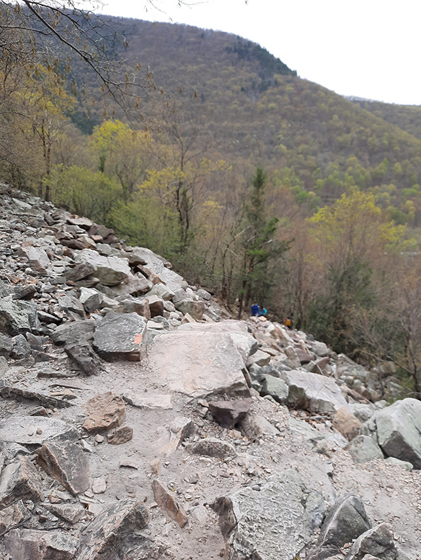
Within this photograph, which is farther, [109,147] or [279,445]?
[109,147]

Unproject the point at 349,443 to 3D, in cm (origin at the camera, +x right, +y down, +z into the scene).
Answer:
(151, 178, 378)

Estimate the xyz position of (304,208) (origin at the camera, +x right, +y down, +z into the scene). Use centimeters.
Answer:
(918, -698, 3369)

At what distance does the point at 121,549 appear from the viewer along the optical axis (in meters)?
1.75

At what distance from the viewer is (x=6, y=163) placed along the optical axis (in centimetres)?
1042

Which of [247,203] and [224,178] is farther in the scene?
[224,178]

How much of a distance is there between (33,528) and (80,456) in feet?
1.80

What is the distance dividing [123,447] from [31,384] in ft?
3.76

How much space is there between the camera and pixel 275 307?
17.2m

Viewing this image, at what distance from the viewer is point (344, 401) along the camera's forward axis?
17.6ft

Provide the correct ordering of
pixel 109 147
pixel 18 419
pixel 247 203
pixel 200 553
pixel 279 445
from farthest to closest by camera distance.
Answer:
pixel 109 147 > pixel 247 203 > pixel 279 445 > pixel 18 419 > pixel 200 553

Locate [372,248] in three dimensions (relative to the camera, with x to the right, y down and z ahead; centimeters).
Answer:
(860, -169, 1841)

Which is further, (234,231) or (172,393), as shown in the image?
(234,231)

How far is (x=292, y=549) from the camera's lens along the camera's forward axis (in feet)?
6.43

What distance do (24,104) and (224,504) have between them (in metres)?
11.5

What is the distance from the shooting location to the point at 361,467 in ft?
10.8

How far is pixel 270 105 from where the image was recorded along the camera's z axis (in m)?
69.7

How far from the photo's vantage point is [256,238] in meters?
14.8

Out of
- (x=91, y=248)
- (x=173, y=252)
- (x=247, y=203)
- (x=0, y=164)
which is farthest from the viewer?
(x=247, y=203)

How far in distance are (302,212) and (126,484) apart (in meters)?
29.5

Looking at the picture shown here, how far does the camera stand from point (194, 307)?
274 inches

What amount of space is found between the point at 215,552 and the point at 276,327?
813 cm

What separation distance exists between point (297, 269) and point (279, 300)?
183cm
